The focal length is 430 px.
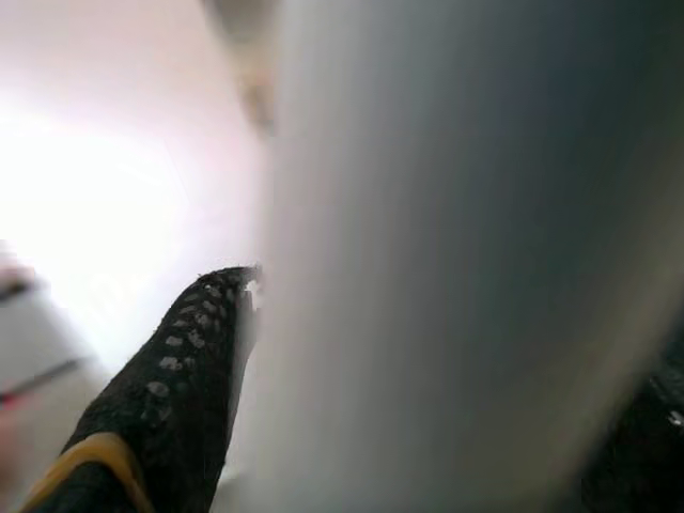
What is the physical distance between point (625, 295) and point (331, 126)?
6.0 cm

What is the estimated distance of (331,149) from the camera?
83 mm

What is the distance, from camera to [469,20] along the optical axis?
0.163 ft

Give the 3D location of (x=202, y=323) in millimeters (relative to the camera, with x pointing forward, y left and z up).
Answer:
(73, 23, -12)

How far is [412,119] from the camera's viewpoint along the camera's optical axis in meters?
0.057

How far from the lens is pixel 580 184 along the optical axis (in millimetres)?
48

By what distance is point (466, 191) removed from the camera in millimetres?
51

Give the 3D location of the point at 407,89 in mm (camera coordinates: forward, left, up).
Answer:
(60, -9, 23)

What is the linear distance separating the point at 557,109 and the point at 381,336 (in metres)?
0.035

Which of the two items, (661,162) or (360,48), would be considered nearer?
(661,162)

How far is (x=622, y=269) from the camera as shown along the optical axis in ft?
0.169

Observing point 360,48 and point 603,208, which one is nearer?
point 603,208

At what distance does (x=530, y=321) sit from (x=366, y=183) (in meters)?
0.029

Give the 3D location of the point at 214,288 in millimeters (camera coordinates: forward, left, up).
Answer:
(86, 25, -7)

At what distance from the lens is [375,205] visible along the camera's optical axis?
0.199ft

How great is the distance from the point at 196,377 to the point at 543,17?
0.208 feet

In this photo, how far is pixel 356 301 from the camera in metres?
0.063

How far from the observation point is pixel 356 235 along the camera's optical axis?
0.063 metres

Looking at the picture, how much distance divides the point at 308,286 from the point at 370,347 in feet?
0.060

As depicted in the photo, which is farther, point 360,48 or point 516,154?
point 360,48
